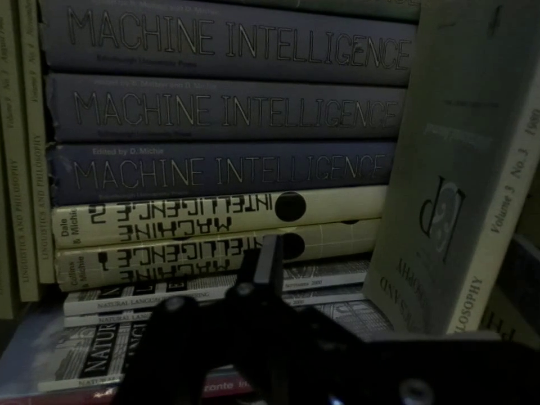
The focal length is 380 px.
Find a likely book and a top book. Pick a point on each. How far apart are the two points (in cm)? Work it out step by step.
Likely book: at (91, 268), depth ≈ 25.0 cm
Top book: at (179, 38), depth ≈ 22.5 cm
Offset in the image plane ≈ 15.3 cm
Depth offset = 25.0 − 22.5 = 2.5 cm
Total distance = √(offset in the image plane² + depth offset²) = √(15.3² + 2.5²) = 15.5 cm
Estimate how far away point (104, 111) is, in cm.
22.8
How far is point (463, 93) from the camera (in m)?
0.217
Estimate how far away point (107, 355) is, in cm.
23.1
